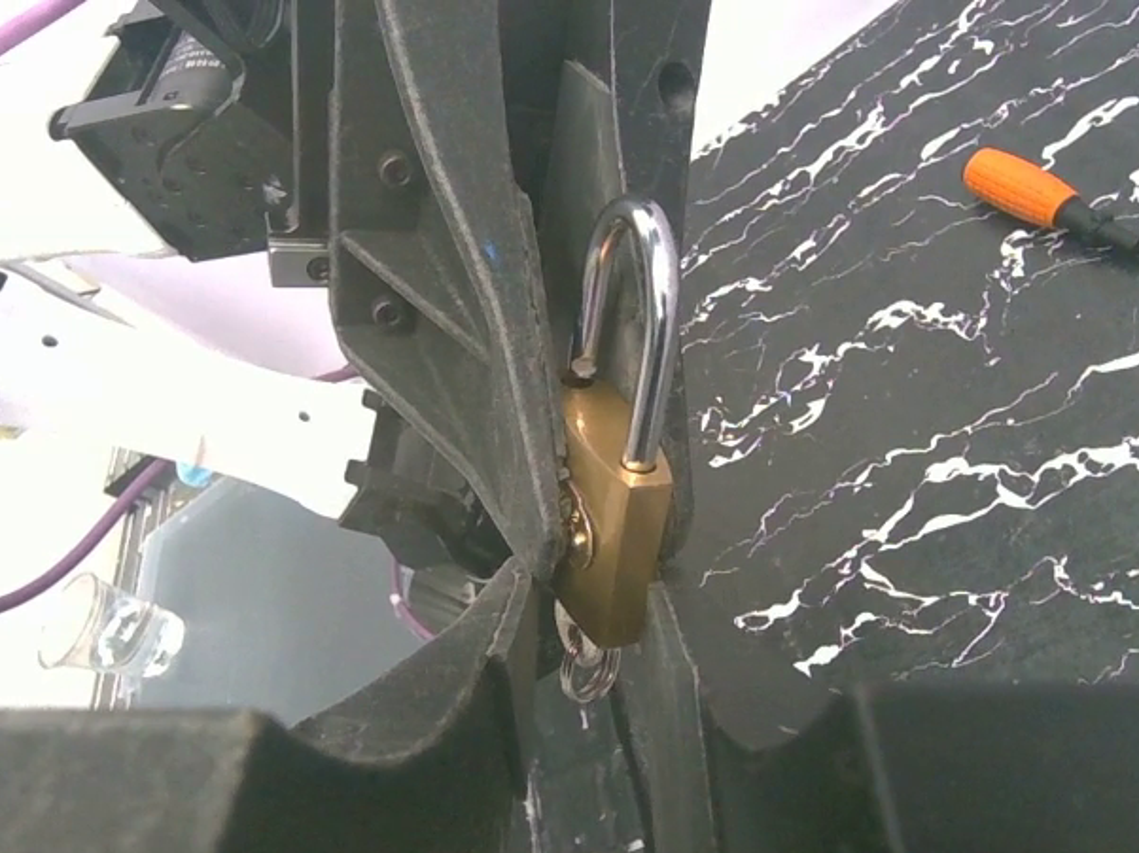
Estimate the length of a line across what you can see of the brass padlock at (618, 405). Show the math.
Real span ≈ 6.7 cm
Endpoints: (611, 648), (625, 198)
Apparent span = √((625 − 611)² + (648 − 198)²) = 450 px
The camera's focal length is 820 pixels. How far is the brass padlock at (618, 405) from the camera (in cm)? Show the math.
Depth = focal length × real span / apparent span = 820 × 6.7 / 450 = 12.2 cm
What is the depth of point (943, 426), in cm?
42.2
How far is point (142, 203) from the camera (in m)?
0.257
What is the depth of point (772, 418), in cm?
48.7
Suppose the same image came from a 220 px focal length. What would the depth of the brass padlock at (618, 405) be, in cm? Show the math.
Depth = focal length × real span / apparent span = 220 × 6.7 / 450 = 3.3 cm
